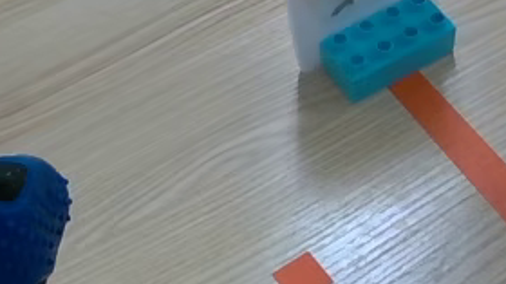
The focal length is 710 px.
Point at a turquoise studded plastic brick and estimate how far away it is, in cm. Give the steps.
Pixel: (402, 38)
Opposite edges: (330, 74), (447, 16)
Apparent size = √((447 - 330)² + (74 - 16)²) = 131 px
Physical size ≈ 6.7 cm
Depth = focal length × physical size / apparent size = 710 × 6.7 / 131 = 36.3 cm
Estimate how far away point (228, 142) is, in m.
0.37
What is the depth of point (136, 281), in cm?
33.0
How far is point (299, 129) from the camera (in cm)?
36.6
